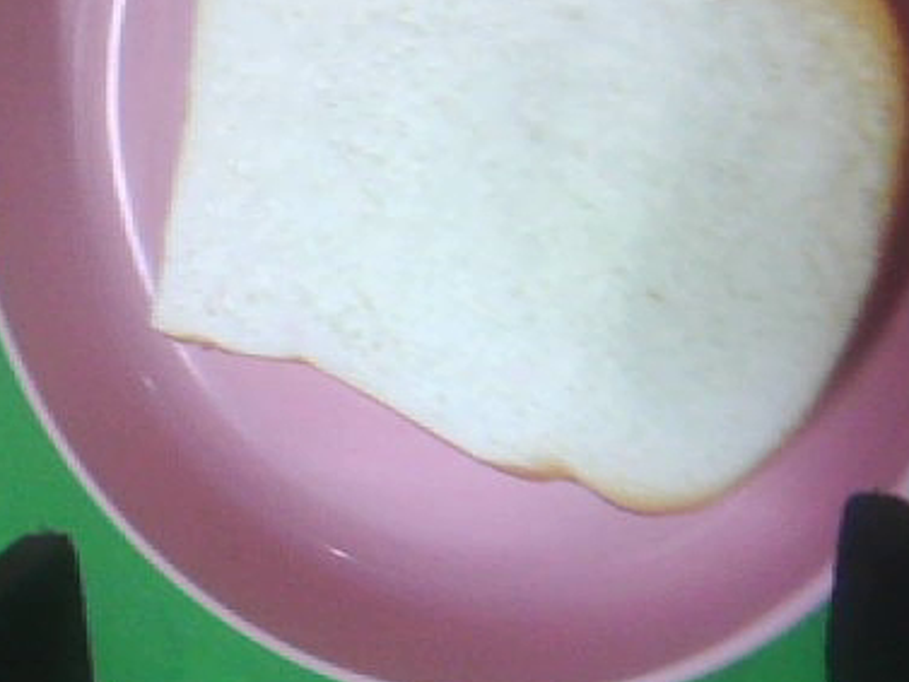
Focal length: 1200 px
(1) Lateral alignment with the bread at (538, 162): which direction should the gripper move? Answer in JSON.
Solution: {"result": "right"}
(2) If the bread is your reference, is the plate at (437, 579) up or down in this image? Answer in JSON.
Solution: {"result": "down"}
